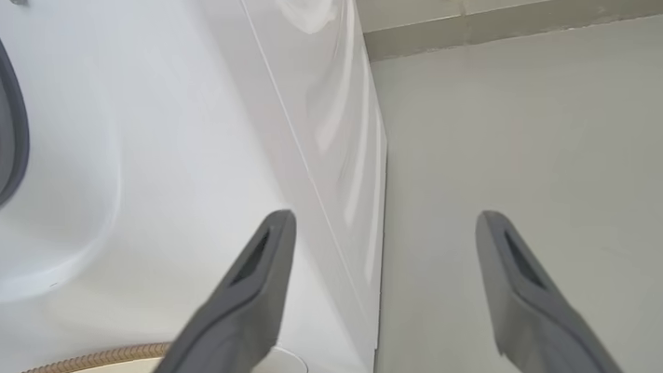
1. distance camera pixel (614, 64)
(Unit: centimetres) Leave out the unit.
84.0
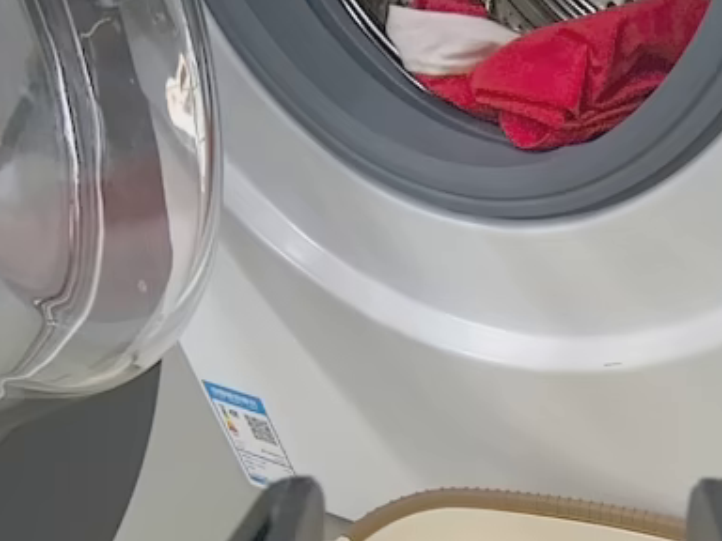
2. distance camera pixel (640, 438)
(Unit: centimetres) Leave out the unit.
46.9
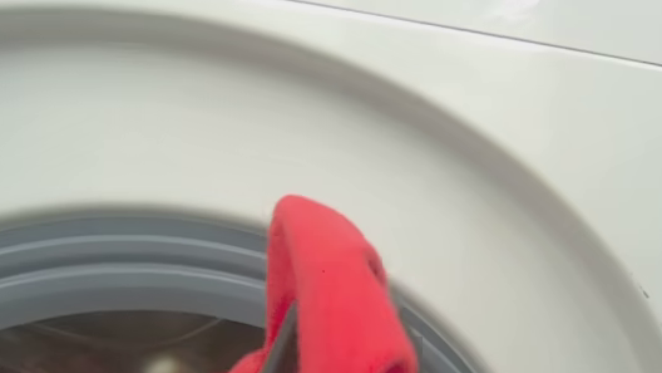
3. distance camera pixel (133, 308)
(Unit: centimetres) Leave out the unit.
20.5
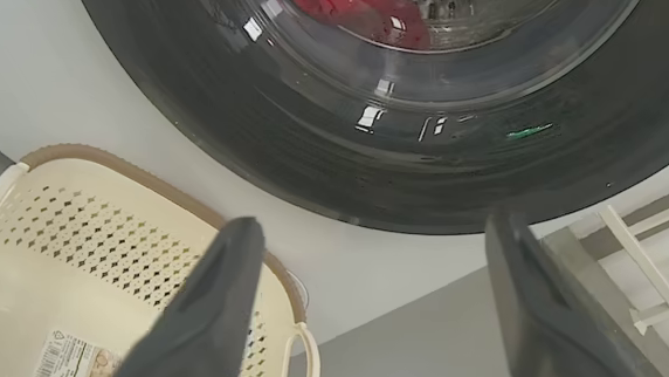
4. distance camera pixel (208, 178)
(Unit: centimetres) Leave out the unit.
54.4
